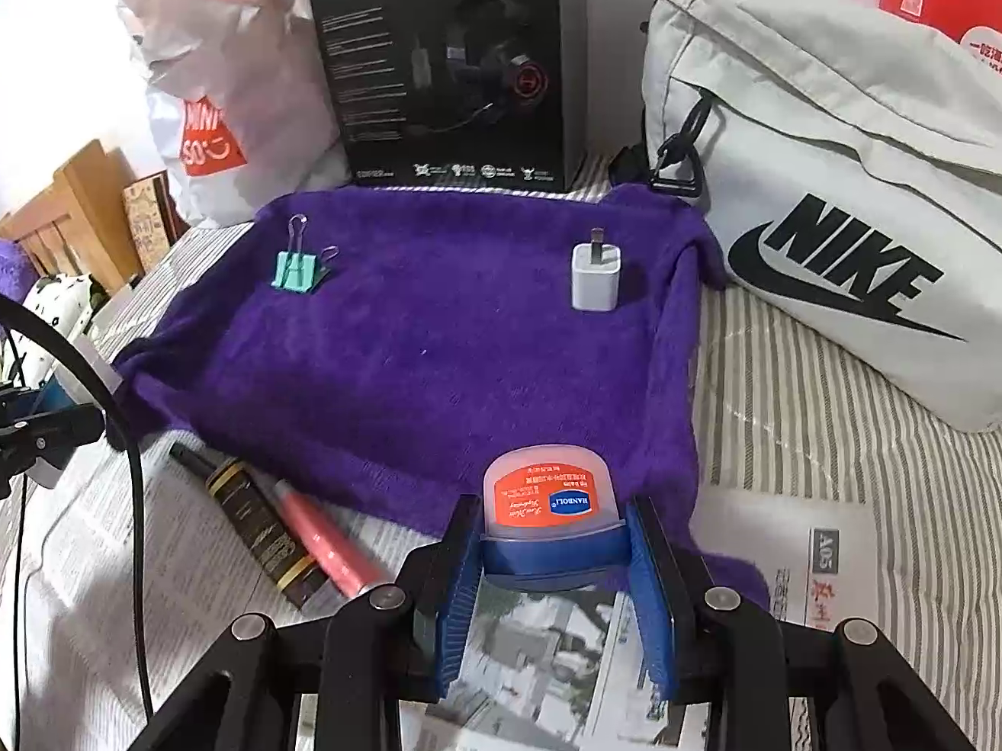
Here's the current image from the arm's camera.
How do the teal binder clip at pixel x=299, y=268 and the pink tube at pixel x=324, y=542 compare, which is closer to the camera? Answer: The pink tube.
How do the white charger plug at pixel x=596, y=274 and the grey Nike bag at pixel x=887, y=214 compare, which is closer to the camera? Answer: The grey Nike bag.
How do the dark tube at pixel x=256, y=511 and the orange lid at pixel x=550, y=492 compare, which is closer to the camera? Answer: The orange lid.
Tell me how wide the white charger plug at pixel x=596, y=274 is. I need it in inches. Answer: 1.1 inches.
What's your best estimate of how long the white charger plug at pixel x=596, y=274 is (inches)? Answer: 1.9 inches.
